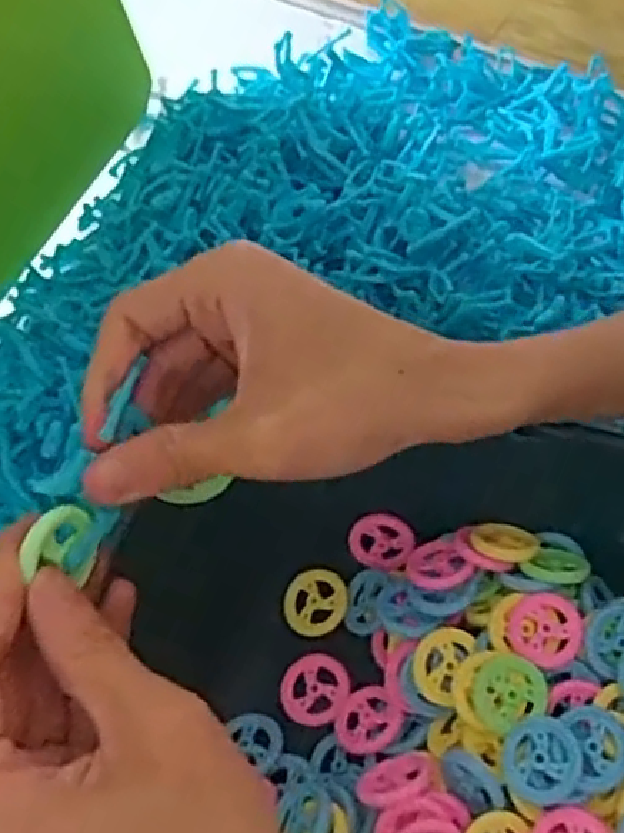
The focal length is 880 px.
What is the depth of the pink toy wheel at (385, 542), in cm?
40.5
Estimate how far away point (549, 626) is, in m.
0.353
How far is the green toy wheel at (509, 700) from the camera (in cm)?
34.5
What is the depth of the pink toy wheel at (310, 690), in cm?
38.5
